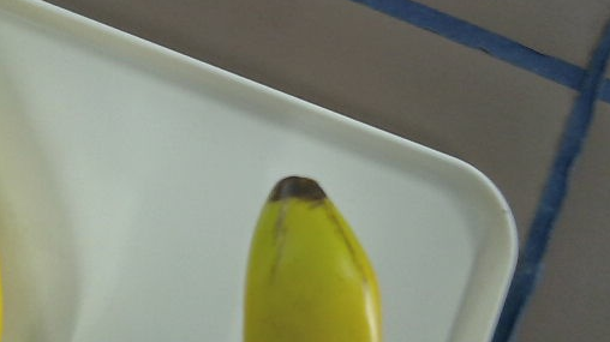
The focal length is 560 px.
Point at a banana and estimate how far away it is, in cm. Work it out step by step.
Pixel: (312, 303)
Edge pixels: (245, 298), (378, 298)
Size in the image = 378 - 245 = 133 px
Physical size ≈ 3.2 cm
Distance = focal length × physical size / size in the image = 560 × 3.2 / 133 = 13.5 cm
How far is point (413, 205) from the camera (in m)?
0.231
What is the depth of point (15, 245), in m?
0.236
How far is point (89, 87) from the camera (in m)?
0.239
